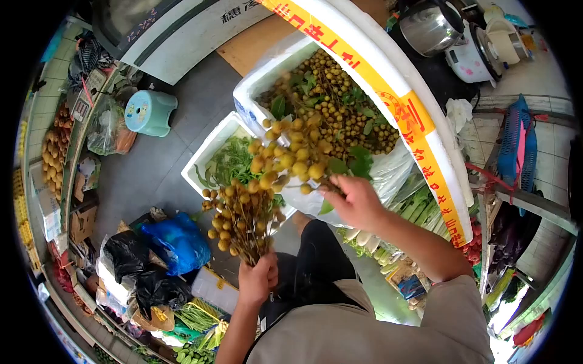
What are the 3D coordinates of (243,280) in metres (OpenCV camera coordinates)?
(-0.108, 0.195, 0.325)

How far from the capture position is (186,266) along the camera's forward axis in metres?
0.929

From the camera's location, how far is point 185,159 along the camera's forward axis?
1150 mm

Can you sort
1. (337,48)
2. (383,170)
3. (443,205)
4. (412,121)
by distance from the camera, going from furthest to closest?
1. (383,170)
2. (443,205)
3. (412,121)
4. (337,48)

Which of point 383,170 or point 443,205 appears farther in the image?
point 383,170

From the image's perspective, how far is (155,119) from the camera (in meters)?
0.880

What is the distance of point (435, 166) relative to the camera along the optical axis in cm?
20.5

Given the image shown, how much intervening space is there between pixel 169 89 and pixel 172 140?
0.389 metres

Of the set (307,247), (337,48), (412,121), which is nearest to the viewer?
(337,48)

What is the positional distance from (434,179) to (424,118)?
9.3 centimetres

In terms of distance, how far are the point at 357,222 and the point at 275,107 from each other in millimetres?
511

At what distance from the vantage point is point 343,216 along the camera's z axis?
317mm

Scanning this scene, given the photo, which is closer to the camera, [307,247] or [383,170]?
[383,170]

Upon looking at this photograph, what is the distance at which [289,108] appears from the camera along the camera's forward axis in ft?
2.157

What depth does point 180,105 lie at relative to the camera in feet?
3.454

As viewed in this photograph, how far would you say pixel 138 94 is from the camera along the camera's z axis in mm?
777

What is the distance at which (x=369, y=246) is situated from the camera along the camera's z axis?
1021 mm

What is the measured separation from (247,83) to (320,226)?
591mm

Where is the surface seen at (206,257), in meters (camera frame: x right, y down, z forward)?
(-0.691, 0.563, 1.202)

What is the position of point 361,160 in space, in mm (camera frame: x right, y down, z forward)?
(151, -54, 426)

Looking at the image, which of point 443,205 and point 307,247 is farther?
point 307,247

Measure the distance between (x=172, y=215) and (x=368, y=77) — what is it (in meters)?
1.539

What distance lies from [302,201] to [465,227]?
0.472 meters
